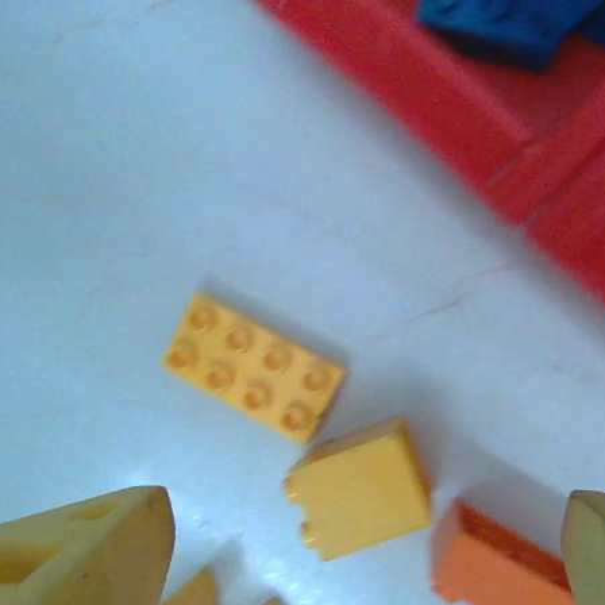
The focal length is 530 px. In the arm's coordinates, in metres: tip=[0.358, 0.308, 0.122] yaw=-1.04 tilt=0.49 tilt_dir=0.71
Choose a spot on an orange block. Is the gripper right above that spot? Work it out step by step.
Orange block: at (488, 566)
Going straight down, the gripper lands at: (392, 434)
Error right in the picture ≈ 0.030 m
Error up in the picture ≈ -0.040 m
Picture right, in the arm's axes = (cos(yaw), sin(yaw)) = (cos(-1.04), sin(-1.04)) = (0.506, -0.862)
Picture up, in the arm's axes = (-sin(yaw), cos(yaw)) = (0.862, 0.506)
Move = error right · picture right + error up · picture up = 0.030 · (0.506, -0.862) + (-0.040) · (0.862, 0.506) = (-0.019, -0.046) m
Goal = tip + move = (0.358, 0.308) + (-0.019, -0.046) = (0.339, 0.262) m
Distance to move = √((-0.019)² + (-0.046)²) = 0.050 m
Lined up (within 0.02 m)? 0.050 ≥ 0.02, so no
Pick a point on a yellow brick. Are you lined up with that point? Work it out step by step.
Yellow brick: at (223, 351)
Going straight down, the gripper lands at: (392, 434)
Error right in the picture ≈ -0.064 m
Error up in the picture ≈ 0.026 m
Picture right, in the arm's axes = (cos(yaw), sin(yaw)) = (cos(-1.04), sin(-1.04)) = (0.506, -0.862)
Picture up, in the arm's axes = (-sin(yaw), cos(yaw)) = (0.862, 0.506)
Move = error right · picture right + error up · picture up = -0.064 · (0.506, -0.862) + 0.026 · (0.862, 0.506) = (-0.010, 0.068) m
Goal = tip + move = (0.358, 0.308) + (-0.010, 0.068) = (0.348, 0.376) m
Distance to move = √((-0.010)² + 0.068²) = 0.069 m
Lined up (within 0.02 m)? 0.069 ≥ 0.02, so no
